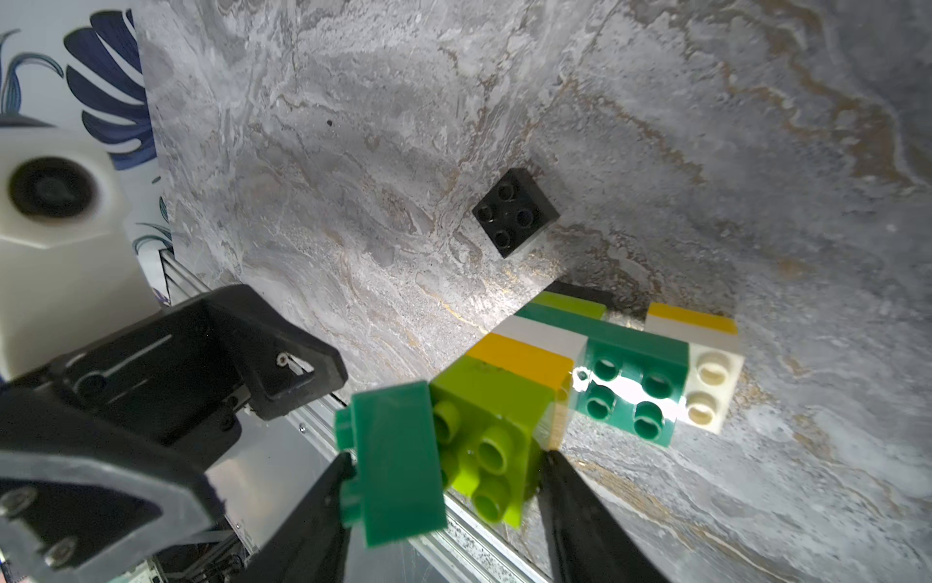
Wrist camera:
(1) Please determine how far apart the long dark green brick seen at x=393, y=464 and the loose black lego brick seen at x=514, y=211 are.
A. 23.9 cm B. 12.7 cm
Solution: B. 12.7 cm
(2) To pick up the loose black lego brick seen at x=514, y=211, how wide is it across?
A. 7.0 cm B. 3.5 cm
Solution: B. 3.5 cm
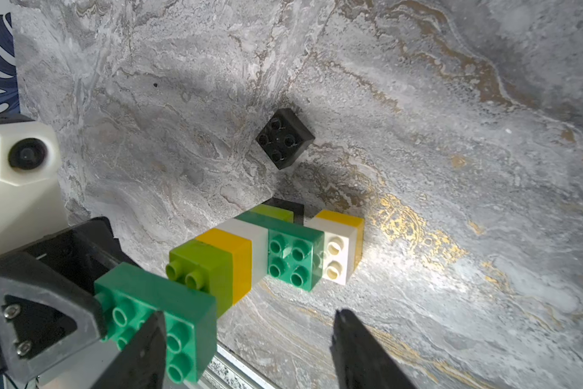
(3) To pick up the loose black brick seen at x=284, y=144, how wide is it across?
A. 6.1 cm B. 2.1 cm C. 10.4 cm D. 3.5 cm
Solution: D. 3.5 cm
